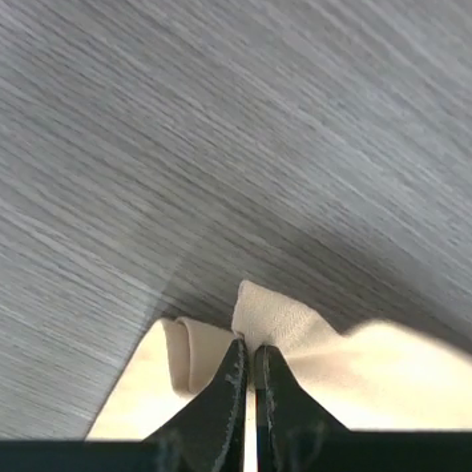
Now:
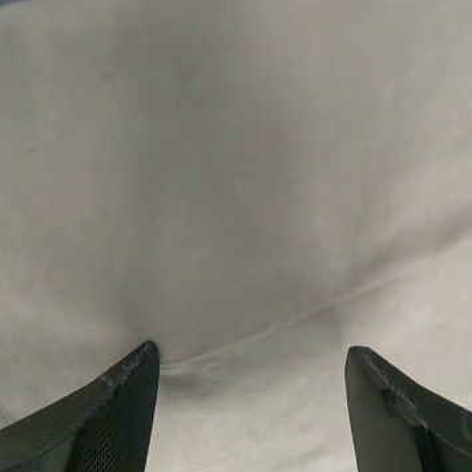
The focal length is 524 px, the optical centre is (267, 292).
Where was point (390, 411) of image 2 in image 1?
on the gripper
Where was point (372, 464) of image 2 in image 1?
on the gripper
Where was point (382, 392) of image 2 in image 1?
on the gripper
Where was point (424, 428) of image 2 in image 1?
on the gripper
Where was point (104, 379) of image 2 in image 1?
on the gripper
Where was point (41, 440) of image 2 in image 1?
on the gripper
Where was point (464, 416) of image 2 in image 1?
on the gripper
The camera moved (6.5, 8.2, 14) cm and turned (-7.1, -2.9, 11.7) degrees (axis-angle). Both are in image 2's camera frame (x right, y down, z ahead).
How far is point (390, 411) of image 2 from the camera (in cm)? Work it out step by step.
Match in image 1: it moves with the camera, so can't triangulate
Depth by eye ≈ 10.1 cm
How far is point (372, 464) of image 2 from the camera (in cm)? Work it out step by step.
Match in image 1: it moves with the camera, so can't triangulate
Depth by eye ≈ 11.6 cm
